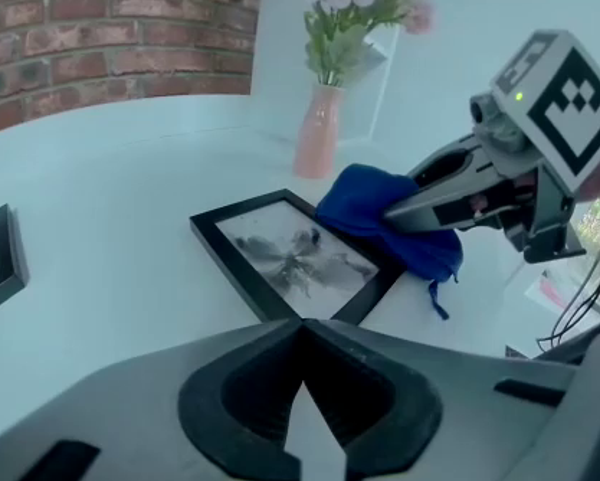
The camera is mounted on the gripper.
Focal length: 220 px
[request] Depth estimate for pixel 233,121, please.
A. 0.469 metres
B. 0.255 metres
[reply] A
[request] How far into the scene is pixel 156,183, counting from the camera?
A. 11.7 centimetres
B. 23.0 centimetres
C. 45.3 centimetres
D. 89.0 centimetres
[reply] B
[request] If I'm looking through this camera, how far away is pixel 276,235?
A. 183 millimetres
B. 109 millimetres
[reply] A
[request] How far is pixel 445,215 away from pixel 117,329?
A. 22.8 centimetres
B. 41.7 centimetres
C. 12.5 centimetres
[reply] A
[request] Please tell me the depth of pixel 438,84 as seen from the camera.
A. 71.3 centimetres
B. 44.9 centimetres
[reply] B
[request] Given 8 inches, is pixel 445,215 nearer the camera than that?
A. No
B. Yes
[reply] B
